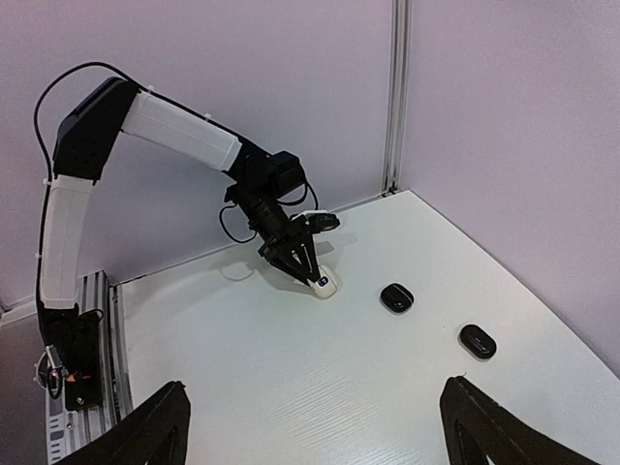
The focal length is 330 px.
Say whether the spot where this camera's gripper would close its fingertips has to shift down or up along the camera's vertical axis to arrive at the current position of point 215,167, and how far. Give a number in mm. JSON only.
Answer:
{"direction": "up", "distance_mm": 145}

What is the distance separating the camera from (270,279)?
0.592 metres

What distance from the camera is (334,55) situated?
0.596m

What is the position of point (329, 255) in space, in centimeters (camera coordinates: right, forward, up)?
(3.6, 63.6, -4.5)

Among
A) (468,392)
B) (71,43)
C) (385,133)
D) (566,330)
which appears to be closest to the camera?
(468,392)

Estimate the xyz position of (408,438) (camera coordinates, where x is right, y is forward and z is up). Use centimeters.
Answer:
(12.6, 35.8, -26.7)

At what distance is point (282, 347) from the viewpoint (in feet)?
1.581

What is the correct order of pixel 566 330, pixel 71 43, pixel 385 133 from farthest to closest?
pixel 385 133
pixel 566 330
pixel 71 43

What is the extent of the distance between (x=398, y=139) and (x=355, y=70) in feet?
0.686

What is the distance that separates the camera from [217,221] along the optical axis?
69.2cm

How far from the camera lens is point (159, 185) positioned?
0.585m

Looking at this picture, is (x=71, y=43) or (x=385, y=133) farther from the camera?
(x=385, y=133)

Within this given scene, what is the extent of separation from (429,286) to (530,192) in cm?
24.8

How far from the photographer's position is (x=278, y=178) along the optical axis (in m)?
0.531

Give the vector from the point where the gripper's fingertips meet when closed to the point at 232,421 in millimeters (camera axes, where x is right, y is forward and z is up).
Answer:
(-108, 294, -204)

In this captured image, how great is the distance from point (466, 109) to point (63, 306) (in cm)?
74.7

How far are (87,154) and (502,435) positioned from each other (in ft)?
1.387

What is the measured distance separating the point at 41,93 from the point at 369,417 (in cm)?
70.5

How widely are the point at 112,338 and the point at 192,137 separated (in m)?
0.375

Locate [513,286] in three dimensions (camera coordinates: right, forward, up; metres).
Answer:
(0.385, 0.542, -0.104)

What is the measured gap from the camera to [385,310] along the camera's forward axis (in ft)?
1.729

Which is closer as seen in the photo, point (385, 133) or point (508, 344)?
point (508, 344)

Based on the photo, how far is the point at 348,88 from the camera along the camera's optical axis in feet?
2.146

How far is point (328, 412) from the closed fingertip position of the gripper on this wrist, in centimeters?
35.8

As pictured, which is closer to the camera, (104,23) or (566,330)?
(104,23)

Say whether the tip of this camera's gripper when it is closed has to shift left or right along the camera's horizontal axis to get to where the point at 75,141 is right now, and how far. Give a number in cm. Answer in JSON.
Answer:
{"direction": "left", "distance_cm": 27.0}

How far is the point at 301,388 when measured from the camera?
1.400 feet
